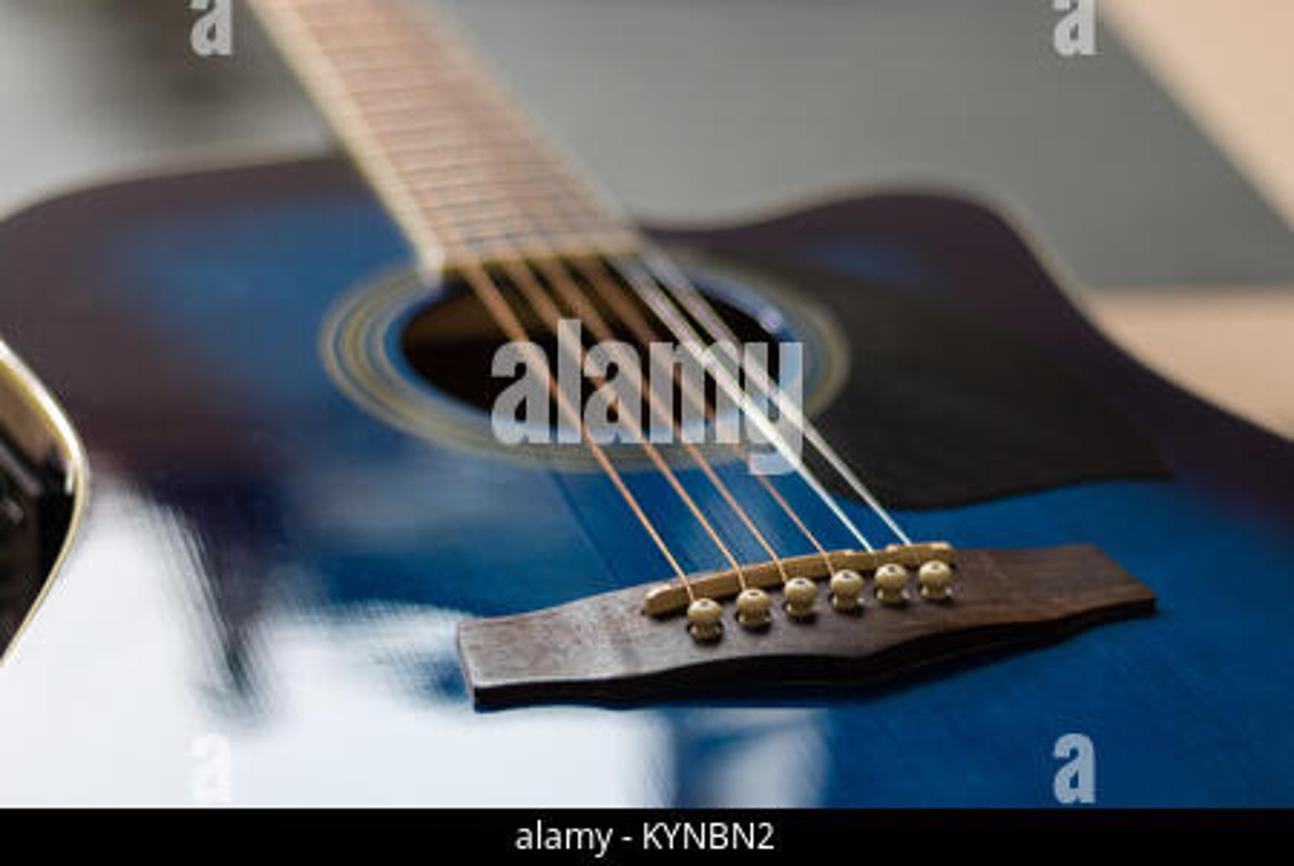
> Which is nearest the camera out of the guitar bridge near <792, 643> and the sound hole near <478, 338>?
The guitar bridge, I think.
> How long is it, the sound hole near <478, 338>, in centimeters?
I make the sound hole near <478, 338> about 10.5 cm.
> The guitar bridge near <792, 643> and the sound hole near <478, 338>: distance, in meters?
I'd say 0.186 m.
